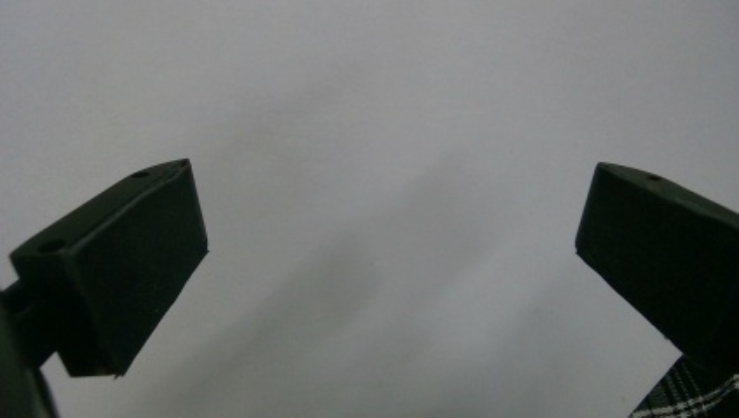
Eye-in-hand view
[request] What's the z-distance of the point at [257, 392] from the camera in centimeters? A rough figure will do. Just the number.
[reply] 13
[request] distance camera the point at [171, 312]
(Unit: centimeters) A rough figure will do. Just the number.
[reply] 14
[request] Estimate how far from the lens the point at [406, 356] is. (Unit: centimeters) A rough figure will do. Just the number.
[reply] 14
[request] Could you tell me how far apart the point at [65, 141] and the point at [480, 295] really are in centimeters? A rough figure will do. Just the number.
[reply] 19
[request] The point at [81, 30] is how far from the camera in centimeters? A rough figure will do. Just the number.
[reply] 18
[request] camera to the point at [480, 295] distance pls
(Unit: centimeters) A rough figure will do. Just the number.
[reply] 15
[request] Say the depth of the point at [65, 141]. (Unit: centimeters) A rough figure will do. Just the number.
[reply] 16
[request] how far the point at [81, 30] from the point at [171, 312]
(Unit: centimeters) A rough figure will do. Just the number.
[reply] 15
